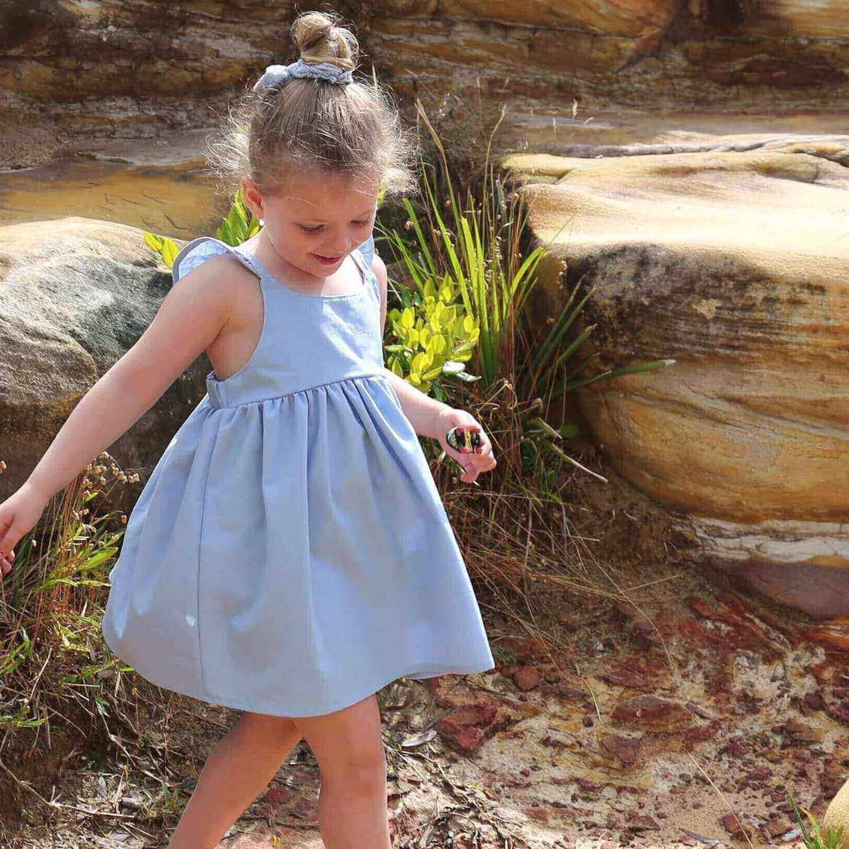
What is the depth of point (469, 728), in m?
2.959
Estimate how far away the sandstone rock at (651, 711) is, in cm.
299.8
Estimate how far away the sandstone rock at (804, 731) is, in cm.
297.3
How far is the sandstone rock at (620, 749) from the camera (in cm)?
293.4
